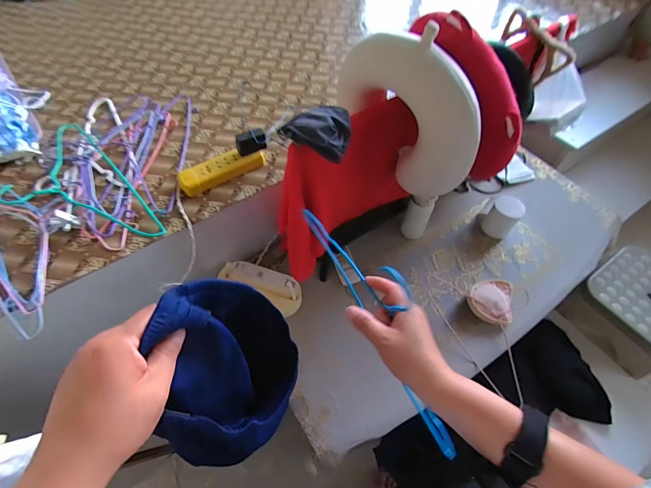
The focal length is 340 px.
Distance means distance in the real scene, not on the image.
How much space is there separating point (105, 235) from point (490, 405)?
760 mm

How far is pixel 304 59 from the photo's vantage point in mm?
1121

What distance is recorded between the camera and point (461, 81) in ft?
1.73

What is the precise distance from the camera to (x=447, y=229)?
104.7 cm

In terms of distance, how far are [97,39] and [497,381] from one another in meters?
1.62

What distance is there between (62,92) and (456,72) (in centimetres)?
112.8

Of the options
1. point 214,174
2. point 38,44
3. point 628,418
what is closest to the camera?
point 214,174

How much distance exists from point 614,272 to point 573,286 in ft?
0.48

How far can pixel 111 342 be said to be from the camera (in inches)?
8.89

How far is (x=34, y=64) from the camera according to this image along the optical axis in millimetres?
1107

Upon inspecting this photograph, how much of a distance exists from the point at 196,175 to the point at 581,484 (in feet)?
2.63

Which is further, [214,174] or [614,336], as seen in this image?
[614,336]

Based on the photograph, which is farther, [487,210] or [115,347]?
[487,210]

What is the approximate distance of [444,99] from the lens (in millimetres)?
545

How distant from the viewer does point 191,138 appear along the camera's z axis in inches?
35.46

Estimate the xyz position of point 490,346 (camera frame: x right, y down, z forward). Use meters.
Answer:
(0.404, 0.251, 0.836)

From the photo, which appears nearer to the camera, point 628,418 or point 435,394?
point 435,394

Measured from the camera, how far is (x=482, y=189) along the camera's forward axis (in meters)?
1.14

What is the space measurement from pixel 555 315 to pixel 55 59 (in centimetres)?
184.3

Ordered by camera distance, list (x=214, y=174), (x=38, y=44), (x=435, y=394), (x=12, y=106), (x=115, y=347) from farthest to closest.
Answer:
(x=38, y=44)
(x=12, y=106)
(x=214, y=174)
(x=435, y=394)
(x=115, y=347)

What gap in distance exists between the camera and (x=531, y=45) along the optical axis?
2.489ft

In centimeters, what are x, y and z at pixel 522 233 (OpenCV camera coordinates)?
(60.1, -3.3, 104.5)

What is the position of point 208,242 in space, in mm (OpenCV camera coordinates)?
(-291, -4, 850)
